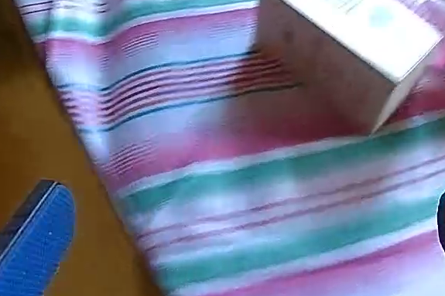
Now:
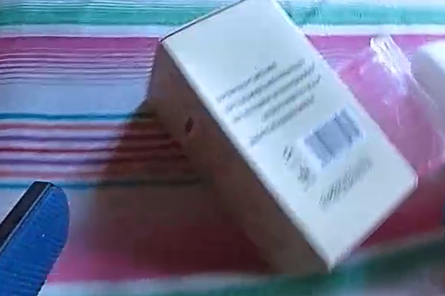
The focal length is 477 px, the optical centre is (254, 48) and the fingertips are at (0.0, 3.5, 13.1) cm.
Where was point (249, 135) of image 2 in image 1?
[330, 20]
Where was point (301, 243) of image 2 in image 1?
[378, 78]
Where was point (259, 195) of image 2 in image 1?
[344, 58]
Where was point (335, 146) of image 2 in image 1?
[385, 20]
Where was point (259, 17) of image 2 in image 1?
out of view
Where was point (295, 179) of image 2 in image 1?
[365, 39]
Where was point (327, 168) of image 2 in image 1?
[383, 32]
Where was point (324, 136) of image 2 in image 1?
[377, 16]
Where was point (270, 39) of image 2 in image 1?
out of view
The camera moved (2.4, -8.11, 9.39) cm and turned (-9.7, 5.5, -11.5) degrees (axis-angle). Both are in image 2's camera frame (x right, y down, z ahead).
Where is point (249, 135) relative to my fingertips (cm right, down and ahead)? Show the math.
Match in image 1: (330, 20)
Lens distortion: small
With the camera's turn undone = (330, 20) rotated by (9.7, -5.5, 11.5) degrees = (297, -50)
Parallax in y = -50 - 135 = -185 px
Pixels from centre = -50 - 48 = -98 px
Depth = (focal length * move down - pixels from centre * move ahead) / parallax = (477 * (-8.11) - (-98) * 9.39) / (-185) = (-3868.47 - (-920.22)) / (-185) = -2948.25 / (-185) = 15.9 cm
Right of the camera = (x - centre x) * depth / focal length = (249 - 254) * 15.9 / 477 = -0.2 cm
Down from the camera = (y - centre y) * depth / focal length = (135 - 48) * 15.9 / 477 = 2.9 cm
From the fingertips = (right, down, depth) - fingertips = (-0.2, 2.9, 15.9) - (0.0, 3.5, 13.1) = (-0.2, -0.6, 2.8) cm
If I closed now, would that point be between the fingertips? no
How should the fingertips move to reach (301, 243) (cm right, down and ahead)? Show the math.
Match in image 1: (378, 78)
Lens distortion: noticeable, but triangulation still works here
With the camera's turn undone = (378, 78) rotated by (9.7, -5.5, 11.5) degrees = (330, 17)
Parallax in y = 17 - 243 = -226 px
Pixels from centre = 17 - 48 = -31 px
Depth = (focal length * move down - pixels from centre * move ahead) / parallax = (477 * (-8.11) - (-31) * 9.39) / (-226) = (-3868.47 - (-291.09)) / (-226) = -3577.38 / (-226) = 15.8 cm
Right of the camera ~ 1.6 cm
Down from the camera ~ 6.9 cm
From the fingertips = (right, down, depth) - fingertips = (1.6, 6.9, 15.8) - (0.0, 3.5, 13.1) = (1.6, 3.4, 2.7) cm
If I closed now, would that point be between the fingertips? no
